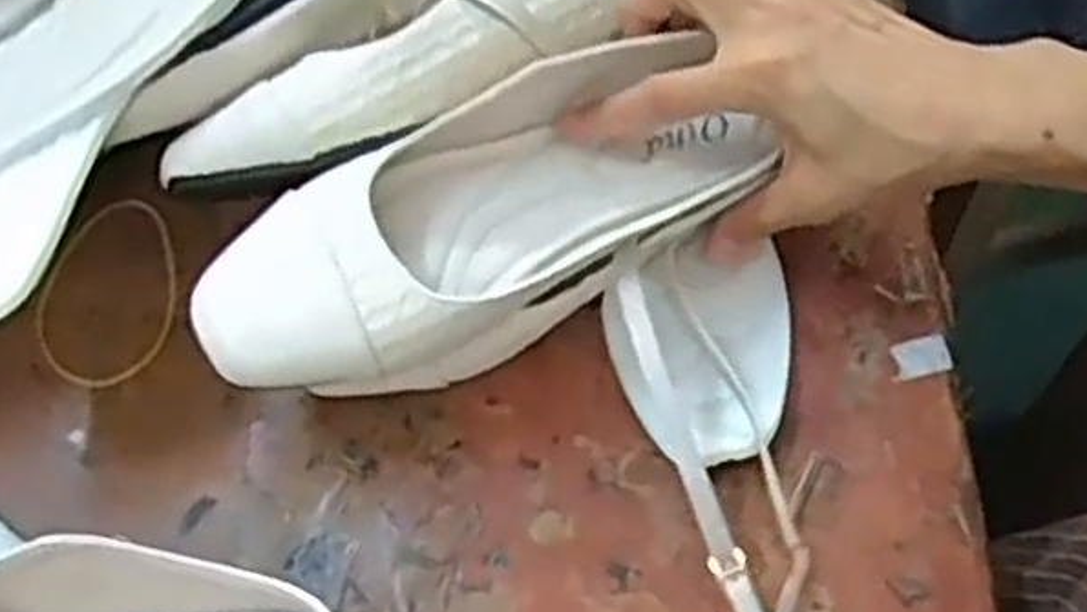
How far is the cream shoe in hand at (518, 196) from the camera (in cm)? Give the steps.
Edges: (228, 382), (738, 118)
Physical size ≈ 21.2 cm
Size in pixels = √((738 − 228)² + (382 − 118)²) = 574 px
Focal length ≈ 1260 px
Distance from the camera = focal length × physical size ÷ size in pixels = 1260 × 21.2 ÷ 574 = 46.5 cm
